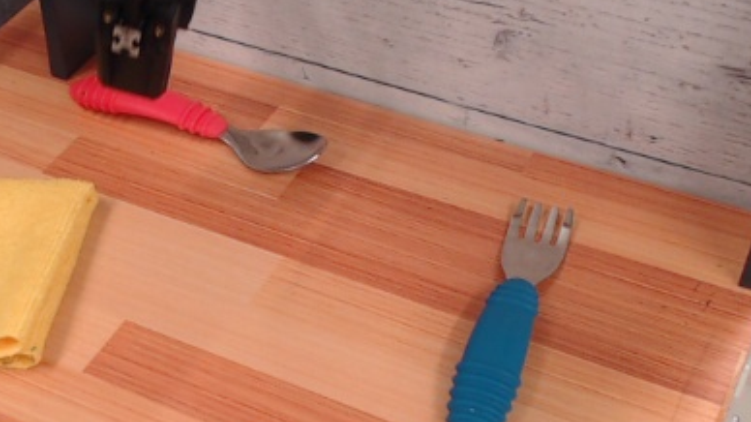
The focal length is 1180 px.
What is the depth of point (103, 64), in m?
0.462
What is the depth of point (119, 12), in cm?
43.9
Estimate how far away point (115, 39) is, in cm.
44.8
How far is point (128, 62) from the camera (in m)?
0.467
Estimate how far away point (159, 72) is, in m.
0.459
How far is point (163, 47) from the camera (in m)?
0.448
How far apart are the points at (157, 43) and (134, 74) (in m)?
0.028
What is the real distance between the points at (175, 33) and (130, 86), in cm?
3.7
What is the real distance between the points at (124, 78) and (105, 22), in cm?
3.4
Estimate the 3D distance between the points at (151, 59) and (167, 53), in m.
0.016
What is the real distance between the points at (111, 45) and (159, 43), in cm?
2.0
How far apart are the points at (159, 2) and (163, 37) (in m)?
0.013
